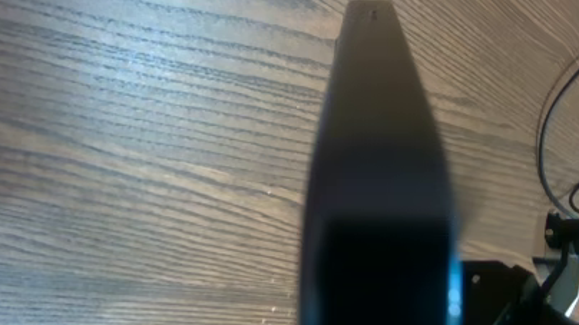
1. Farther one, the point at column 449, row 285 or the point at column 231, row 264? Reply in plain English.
Of the point at column 449, row 285 and the point at column 231, row 264, the one sitting further away is the point at column 231, row 264.
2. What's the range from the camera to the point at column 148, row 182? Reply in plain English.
The picture puts the point at column 148, row 182 at a depth of 267 millimeters.
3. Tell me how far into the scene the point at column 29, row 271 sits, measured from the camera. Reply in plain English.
The distance from the camera to the point at column 29, row 271 is 245 millimeters.
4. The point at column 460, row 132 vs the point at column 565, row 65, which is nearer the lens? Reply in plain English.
In the comparison between the point at column 460, row 132 and the point at column 565, row 65, the closer to the camera is the point at column 460, row 132.
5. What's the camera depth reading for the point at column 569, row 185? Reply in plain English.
Relative to the camera, the point at column 569, row 185 sits at a depth of 532 millimeters.
